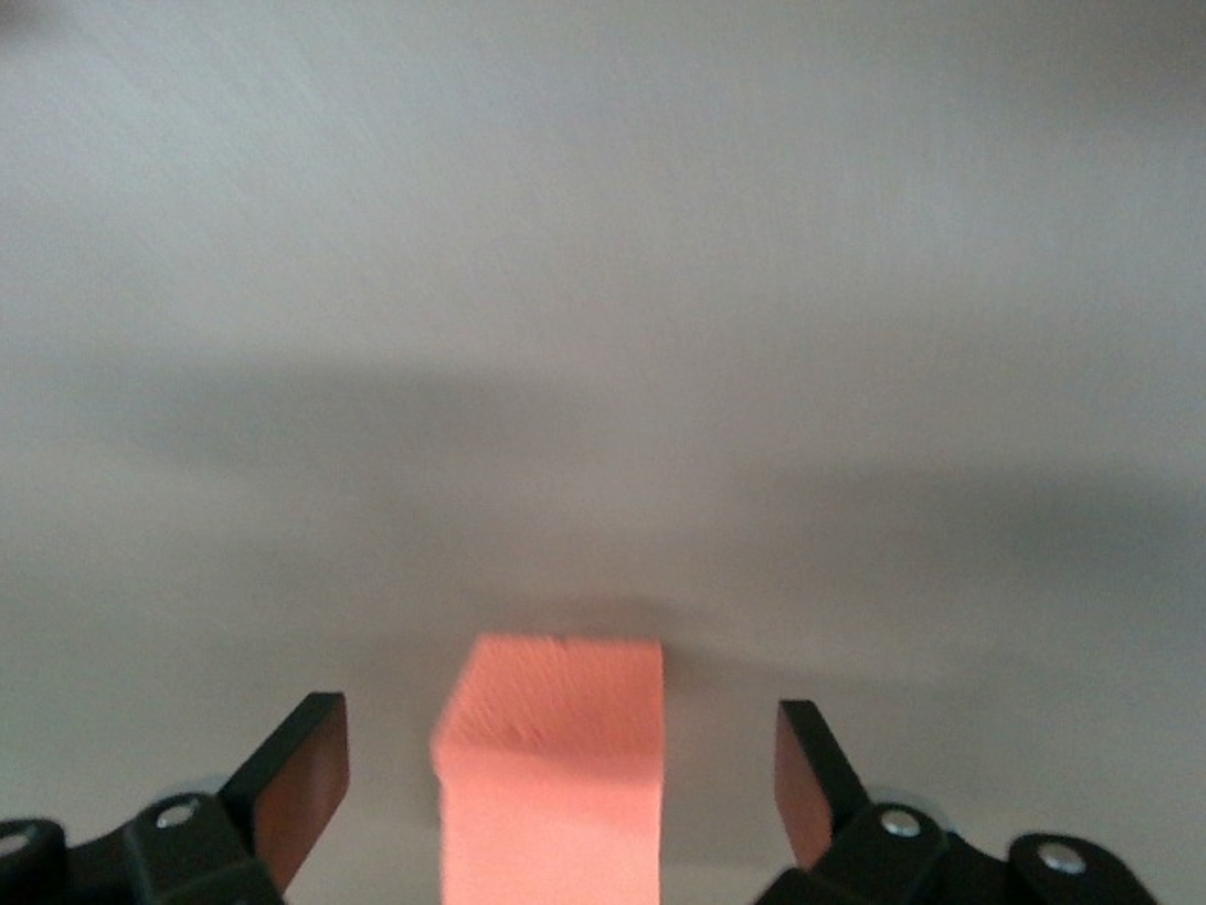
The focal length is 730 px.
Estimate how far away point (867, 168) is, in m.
0.199
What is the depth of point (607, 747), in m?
0.192
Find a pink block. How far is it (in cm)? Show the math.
Position in the image: (551, 734)
Edges: (436, 770), (662, 770)
Size in the image = 662 − 436 = 226 px
Real size ≈ 5.8 cm
Distance = focal length × real size / size in the image = 730 × 5.8 / 226 = 18.7 cm
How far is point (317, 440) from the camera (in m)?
0.228
